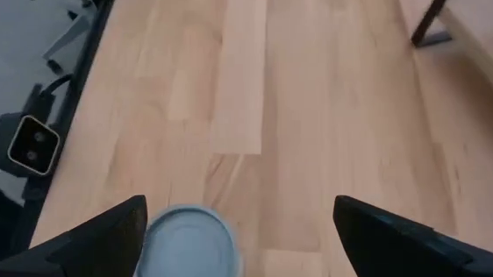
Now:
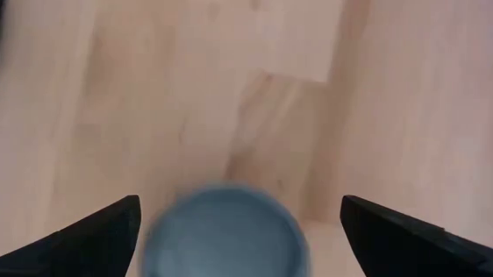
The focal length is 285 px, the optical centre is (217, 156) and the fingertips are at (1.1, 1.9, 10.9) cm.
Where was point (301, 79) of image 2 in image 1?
[243, 154]
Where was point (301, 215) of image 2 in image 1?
[256, 245]
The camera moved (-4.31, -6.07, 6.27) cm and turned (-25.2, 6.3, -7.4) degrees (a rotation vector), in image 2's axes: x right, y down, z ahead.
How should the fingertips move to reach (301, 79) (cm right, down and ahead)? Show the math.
In image 1: (243, 154)
Lens distortion: small
With the camera's turn undone = (243, 154) rotated by (25.2, -6.3, 7.4) degrees = (221, 22)
Shift in x = 221 - 301 = -80 px
Pixels from centre = 221 - 217 = 4 px
Depth = (focal length × move right - pixels from centre × move ahead) / shift = (285 × (-4.31) - 4 × 6.27) / (-80) = (-1228.35 - 25.08) / (-80) = -1253.43 / (-80) = 15.7 cm
Right of the camera = (x - centre x) × depth / focal length = (301 - 217) × 15.7 / 285 = 4.6 cm
Down from the camera = (y - centre y) × depth / focal length = (79 - 156) × 15.7 / 285 = -4.2 cm
From the fingertips = (right, down, depth) - fingertips = (4.6, -4.2, 15.7) - (1.1, 1.9, 10.9) = (3.5, -6.1, 4.8) cm
Between the fingers? no
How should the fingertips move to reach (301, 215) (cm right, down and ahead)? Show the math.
In image 1: (256, 245)
Lens distortion: small
With the camera's turn undone = (256, 245) rotated by (25.2, -6.3, 7.4) degrees = (220, 119)
Shift in y = 119 - 215 = -96 px
Pixels from centre = 119 - 156 = -37 px
Depth = (focal length × move down - pixels from centre × move ahead) / shift = (285 × (-6.07) - (-37) × 6.27) / (-96) = (-1729.95 - (-231.99)) / (-96) = -1497.96 / (-96) = 15.6 cm
Right of the camera = (x - centre x) × depth / focal length = (301 - 217) × 15.6 / 285 = 4.6 cm
Down from the camera = (y - centre y) × depth / focal length = (215 - 156) × 15.6 / 285 = 3.2 cm
From the fingertips = (right, down, depth) - fingertips = (4.6, 3.2, 15.6) - (1.1, 1.9, 10.9) = (3.5, 1.3, 4.7) cm
Between the fingers? no
